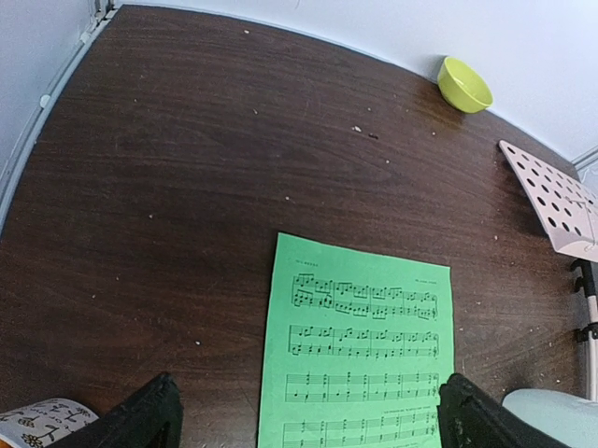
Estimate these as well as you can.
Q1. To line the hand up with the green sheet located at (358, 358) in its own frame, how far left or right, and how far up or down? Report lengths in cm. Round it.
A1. 4 to the right, 13 down

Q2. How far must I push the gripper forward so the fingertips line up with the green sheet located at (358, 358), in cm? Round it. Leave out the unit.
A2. 14

